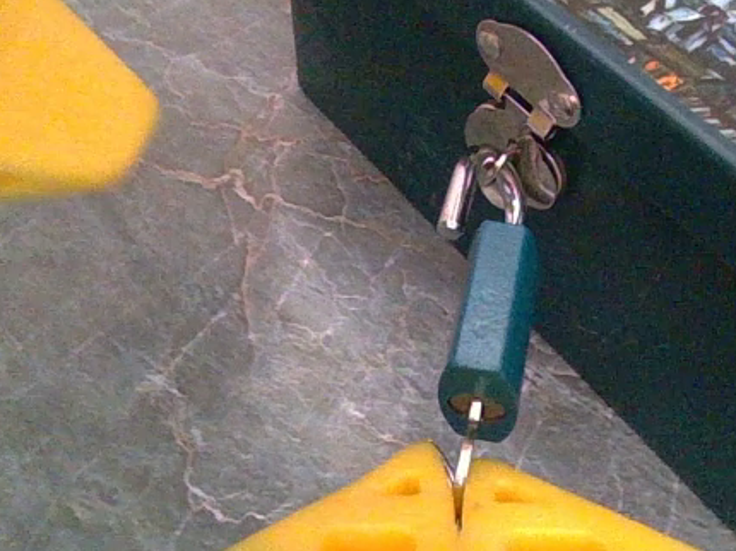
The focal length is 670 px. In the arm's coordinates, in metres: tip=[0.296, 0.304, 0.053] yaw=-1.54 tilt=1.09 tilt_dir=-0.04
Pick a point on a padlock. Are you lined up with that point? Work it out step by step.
Padlock: at (490, 317)
Where the gripper would land if it went straight down: (446, 548)
Gap right in the picture ≈ 0.001 m
Gap up in the picture ≈ 0.018 m
Picture right, in the arm's axes = (cos(yaw), sin(yaw)) = (cos(-1.54), sin(-1.54)) = (0.031, -1.000)
Picture up, in the arm's axes = (-sin(yaw), cos(yaw)) = (1.000, 0.031)
Move = gap right * picture right + gap up * picture up = 0.001 * (0.031, -1.000) + 0.018 * (1.000, 0.031) = (0.018, 0.000) m
Goal = tip + move = (0.296, 0.304) + (0.018, 0.000) = (0.314, 0.304) m
Distance to move = sqrt(0.018^2 + 0.000^2) = 0.018 m
Lined up (within 0.02 m)? 0.018 < 0.02, so yes
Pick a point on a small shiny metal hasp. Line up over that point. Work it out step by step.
Small shiny metal hasp: at (528, 76)
Where the gripper would land if it went straight down: (446, 548)
Gap right in the picture ≈ 0.006 m
Gap up in the picture ≈ 0.054 m
Picture right, in the arm's axes = (cos(yaw), sin(yaw)) = (cos(-1.54), sin(-1.54)) = (0.031, -1.000)
Picture up, in the arm's axes = (-sin(yaw), cos(yaw)) = (1.000, 0.031)
Move = gap right * picture right + gap up * picture up = 0.006 * (0.031, -1.000) + 0.054 * (1.000, 0.031) = (0.054, -0.004) m
Goal = tip + move = (0.296, 0.304) + (0.054, -0.004) = (0.350, 0.300) m
Distance to move = sqrt(0.054^2 + (-0.004)^2) = 0.054 m
Lined up to begin with (within 0.02 m)? 0.054 >= 0.02, so no
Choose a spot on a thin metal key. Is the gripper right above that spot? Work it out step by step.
Thin metal key: at (464, 457)
Where the gripper would land if it went straight down: (446, 548)
Gap right in the picture ≈ -0.001 m
Gap up in the picture ≈ 0.002 m
Picture right, in the arm's axes = (cos(yaw), sin(yaw)) = (cos(-1.54), sin(-1.54)) = (0.031, -1.000)
Picture up, in the arm's axes = (-sin(yaw), cos(yaw)) = (1.000, 0.031)
Move = gap right * picture right + gap up * picture up = -0.001 * (0.031, -1.000) + 0.002 * (1.000, 0.031) = (0.002, 0.001) m
Goal = tip + move = (0.296, 0.304) + (0.002, 0.001) = (0.298, 0.305) m
Distance to move = sqrt(0.002^2 + 0.001^2) = 0.002 m
Lined up (within 0.02 m)? 0.002 < 0.02, so yes
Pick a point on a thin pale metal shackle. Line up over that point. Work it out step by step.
Thin pale metal shackle: at (457, 199)
Where the gripper would land if it went straight down: (446, 548)
Gap right in the picture ≈ -0.003 m
Gap up in the picture ≈ 0.041 m
Picture right, in the arm's axes = (cos(yaw), sin(yaw)) = (cos(-1.54), sin(-1.54)) = (0.031, -1.000)
Picture up, in the arm's axes = (-sin(yaw), cos(yaw)) = (1.000, 0.031)
Move = gap right * picture right + gap up * picture up = -0.003 * (0.031, -1.000) + 0.041 * (1.000, 0.031) = (0.041, 0.004) m
Goal = tip + move = (0.296, 0.304) + (0.041, 0.004) = (0.337, 0.308) m
Distance to move = sqrt(0.041^2 + 0.004^2) = 0.041 m
Lined up to begin with (within 0.02 m)? 0.041 >= 0.02, so no
